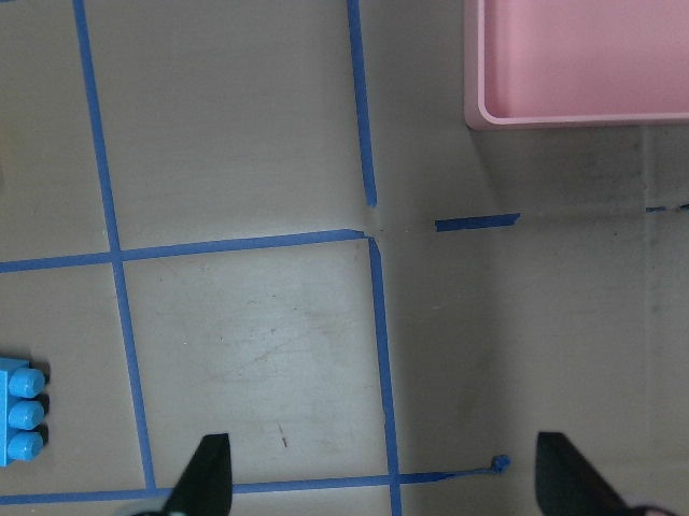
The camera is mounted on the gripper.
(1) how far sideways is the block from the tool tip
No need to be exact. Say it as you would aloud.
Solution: left by three hundred fourteen millimetres
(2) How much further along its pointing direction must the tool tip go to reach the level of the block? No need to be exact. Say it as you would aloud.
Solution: two hundred eighty-eight millimetres
